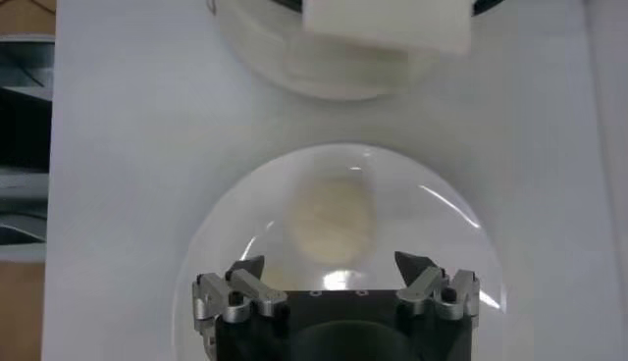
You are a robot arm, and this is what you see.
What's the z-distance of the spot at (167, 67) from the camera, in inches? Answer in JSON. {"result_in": 12.8}
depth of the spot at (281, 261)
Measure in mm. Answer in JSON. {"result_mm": 311}
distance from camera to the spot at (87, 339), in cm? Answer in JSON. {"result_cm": 29.0}
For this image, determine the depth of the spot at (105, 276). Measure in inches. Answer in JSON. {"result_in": 11.7}
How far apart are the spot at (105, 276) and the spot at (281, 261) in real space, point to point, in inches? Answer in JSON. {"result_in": 6.4}
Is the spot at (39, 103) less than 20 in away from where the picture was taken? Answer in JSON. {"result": false}
